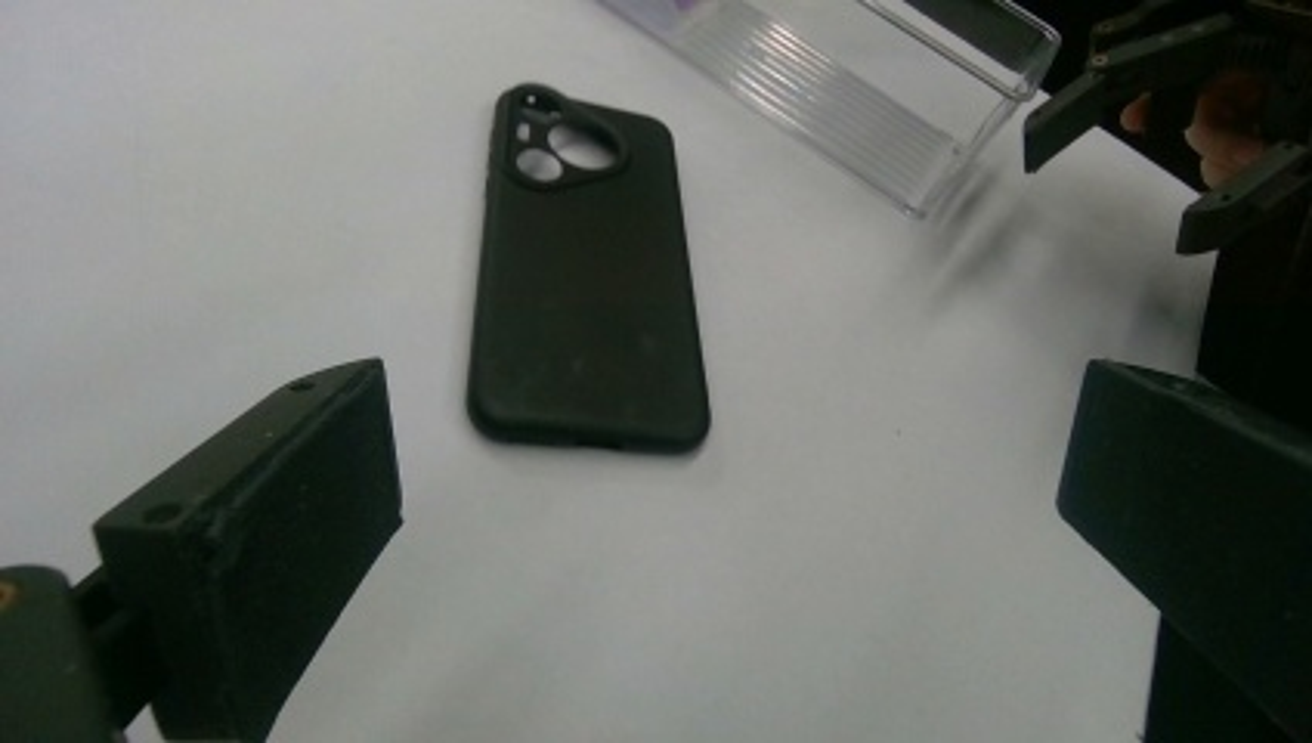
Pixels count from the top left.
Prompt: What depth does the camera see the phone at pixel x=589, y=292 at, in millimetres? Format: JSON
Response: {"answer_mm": 234}

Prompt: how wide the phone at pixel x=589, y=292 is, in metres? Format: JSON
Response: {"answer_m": 0.077}

